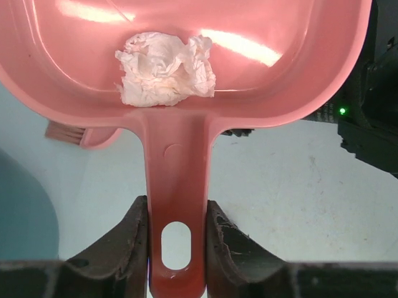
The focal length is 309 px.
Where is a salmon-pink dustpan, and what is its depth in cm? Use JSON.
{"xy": [167, 28], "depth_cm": 13.4}
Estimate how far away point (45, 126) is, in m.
0.416
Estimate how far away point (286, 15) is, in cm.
13.4
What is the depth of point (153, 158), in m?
0.121
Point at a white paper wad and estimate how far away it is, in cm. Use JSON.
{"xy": [167, 59], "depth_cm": 12.6}
